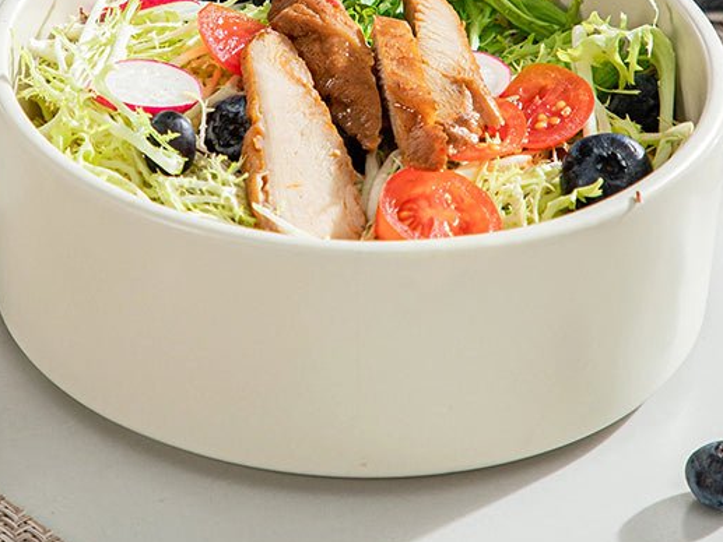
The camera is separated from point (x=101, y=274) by six hundred sixty-four millimetres.
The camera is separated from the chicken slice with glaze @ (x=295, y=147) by six hundred eighty-three millimetres.
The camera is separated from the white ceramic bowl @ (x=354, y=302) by six hundred forty-six millimetres.
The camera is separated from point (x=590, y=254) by six hundred fifty-six millimetres.
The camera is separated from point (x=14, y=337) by seven hundred two millimetres.
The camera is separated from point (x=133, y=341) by six hundred sixty-seven millimetres.
